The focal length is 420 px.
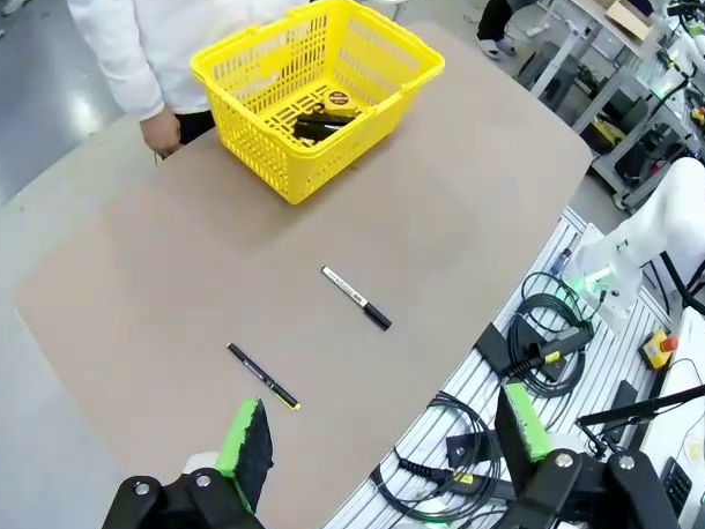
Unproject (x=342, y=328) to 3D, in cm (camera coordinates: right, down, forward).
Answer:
(-1.5, 9.6, 62.0)

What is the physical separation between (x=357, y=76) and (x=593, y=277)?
0.708 m

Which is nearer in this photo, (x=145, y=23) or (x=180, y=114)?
(x=145, y=23)

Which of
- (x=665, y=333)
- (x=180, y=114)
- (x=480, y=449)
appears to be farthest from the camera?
(x=665, y=333)

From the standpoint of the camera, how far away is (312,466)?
528mm

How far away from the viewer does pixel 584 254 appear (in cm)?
94.9

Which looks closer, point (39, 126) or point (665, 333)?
point (665, 333)

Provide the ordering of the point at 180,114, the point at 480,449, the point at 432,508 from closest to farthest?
the point at 432,508
the point at 480,449
the point at 180,114

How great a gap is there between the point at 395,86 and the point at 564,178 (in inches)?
17.80

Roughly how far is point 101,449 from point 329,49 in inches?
54.98

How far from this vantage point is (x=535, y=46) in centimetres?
271.1

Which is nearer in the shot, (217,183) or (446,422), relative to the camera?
(217,183)

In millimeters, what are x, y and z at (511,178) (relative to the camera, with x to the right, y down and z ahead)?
(333, -182, 826)

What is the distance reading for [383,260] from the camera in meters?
0.680

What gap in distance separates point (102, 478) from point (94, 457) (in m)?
0.078

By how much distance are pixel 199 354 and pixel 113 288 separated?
6.80 inches

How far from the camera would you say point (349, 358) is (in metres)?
0.604

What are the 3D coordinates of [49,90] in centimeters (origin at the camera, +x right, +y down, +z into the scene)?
(-164.5, -95.8, 170.8)

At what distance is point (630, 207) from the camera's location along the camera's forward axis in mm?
2161

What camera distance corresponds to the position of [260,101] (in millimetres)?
718

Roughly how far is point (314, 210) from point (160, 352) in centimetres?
33.5

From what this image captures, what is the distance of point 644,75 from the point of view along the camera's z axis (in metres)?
1.640

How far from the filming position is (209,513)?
0.081 m
